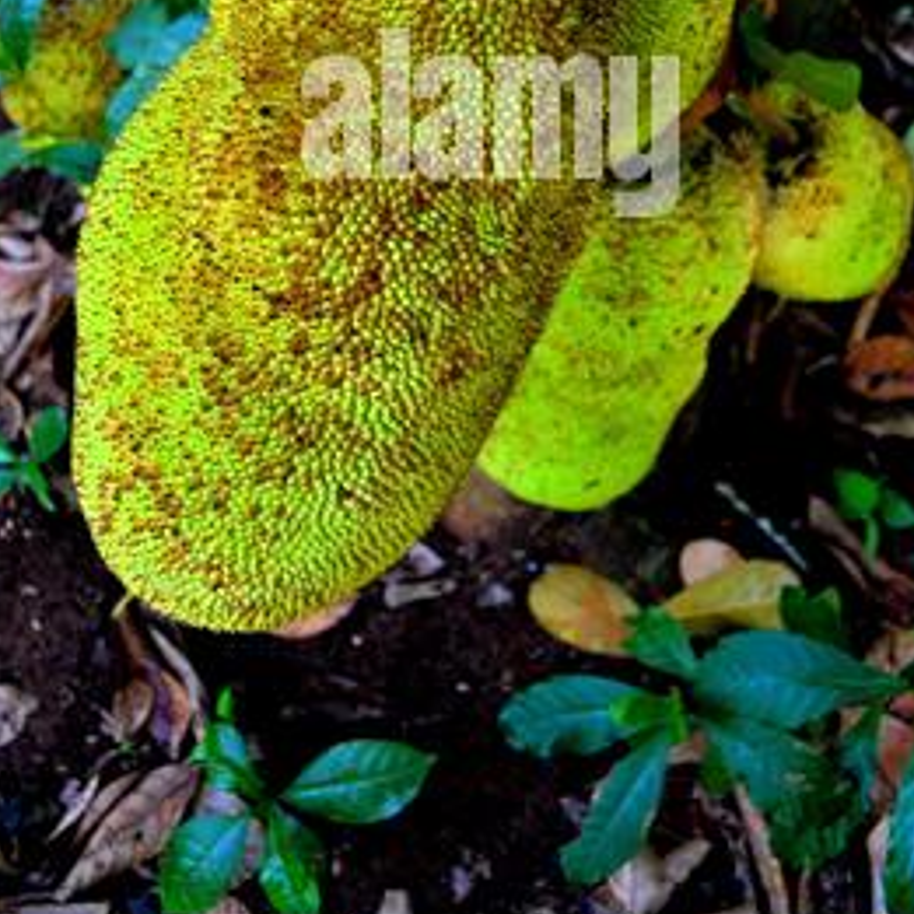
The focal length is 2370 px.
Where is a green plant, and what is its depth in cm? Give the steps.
Position in the image: (278, 817)
Edges: (159, 873), (428, 754)
Apparent size = sqrt((428 - 159)^2 + (873 - 754)^2) = 294 px
Physical size: about 18.0 cm
Depth = focal length * physical size / apparent size = 2370 * 18.0 / 294 = 145.1 cm
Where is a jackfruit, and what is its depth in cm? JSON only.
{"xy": [383, 278], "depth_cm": 106.3}
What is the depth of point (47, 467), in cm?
165.2
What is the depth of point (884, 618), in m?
1.591
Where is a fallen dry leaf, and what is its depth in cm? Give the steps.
Position in the image: (134, 828)
Edges: (61, 898), (194, 768)
Apparent size = sqrt((194 - 61)^2 + (898 - 768)^2) = 186 px
Physical size: about 12.1 cm
Depth = focal length * physical size / apparent size = 2370 * 12.1 / 186 = 154.2 cm
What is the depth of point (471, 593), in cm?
163.1
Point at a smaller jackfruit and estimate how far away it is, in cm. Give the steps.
Position in the image: (628, 341)
Edges: (530, 499), (744, 155)
Apparent size = sqrt((744 - 530)^2 + (499 - 155)^2) = 405 px
Physical size: about 22.4 cm
Depth = focal length * physical size / apparent size = 2370 * 22.4 / 405 = 131.1 cm
